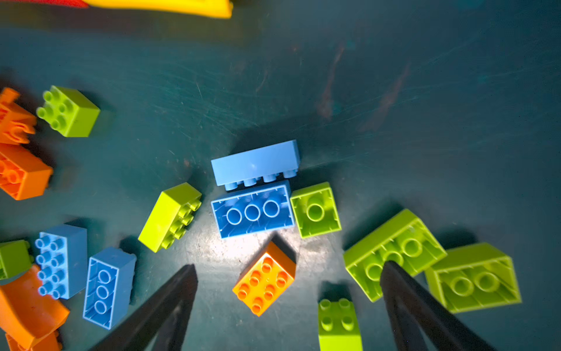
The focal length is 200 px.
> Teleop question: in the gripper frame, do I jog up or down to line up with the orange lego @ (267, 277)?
down
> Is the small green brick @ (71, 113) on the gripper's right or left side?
left
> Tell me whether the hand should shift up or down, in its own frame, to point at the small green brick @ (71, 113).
up
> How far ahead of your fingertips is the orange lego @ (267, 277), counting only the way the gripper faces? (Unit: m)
0.05
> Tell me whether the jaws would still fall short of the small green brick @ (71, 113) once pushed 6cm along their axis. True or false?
true
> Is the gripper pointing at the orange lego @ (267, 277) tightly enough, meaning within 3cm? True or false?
false
